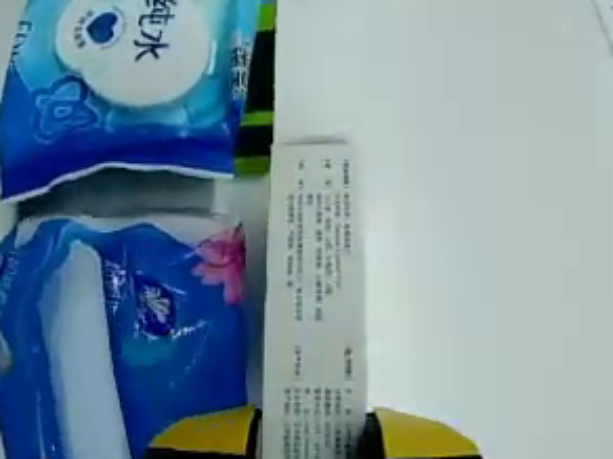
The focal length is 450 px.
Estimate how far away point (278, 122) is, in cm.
20.3
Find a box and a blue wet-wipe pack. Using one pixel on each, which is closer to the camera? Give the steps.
Box: pixel (315, 376), depth ≈ 11.2 cm
Blue wet-wipe pack: pixel (137, 30), depth ≈ 16.5 cm
Depths: 11.2 < 16.5
Closer: box
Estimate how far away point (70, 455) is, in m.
0.10
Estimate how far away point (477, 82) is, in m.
0.23
